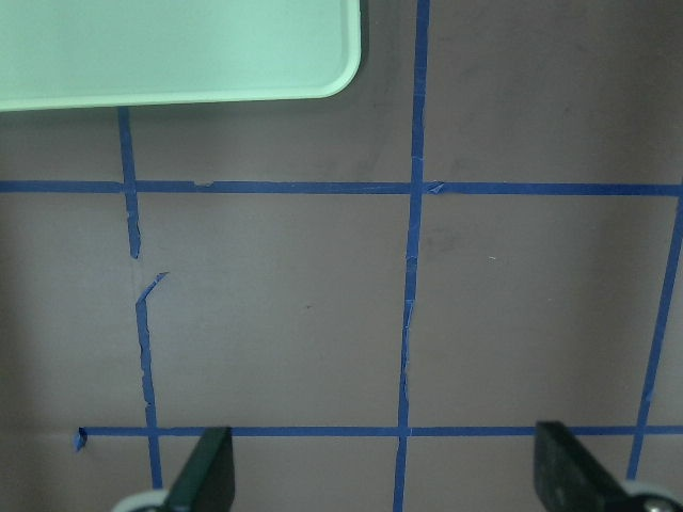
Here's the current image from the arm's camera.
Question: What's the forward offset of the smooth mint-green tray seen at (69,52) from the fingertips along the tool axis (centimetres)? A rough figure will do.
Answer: 25 cm

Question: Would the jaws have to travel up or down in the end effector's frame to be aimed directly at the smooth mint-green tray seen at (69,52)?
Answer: up

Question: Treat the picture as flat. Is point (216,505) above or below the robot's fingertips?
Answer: below

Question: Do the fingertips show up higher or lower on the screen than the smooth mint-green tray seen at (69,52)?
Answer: lower

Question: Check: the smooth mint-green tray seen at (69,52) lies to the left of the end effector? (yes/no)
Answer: yes

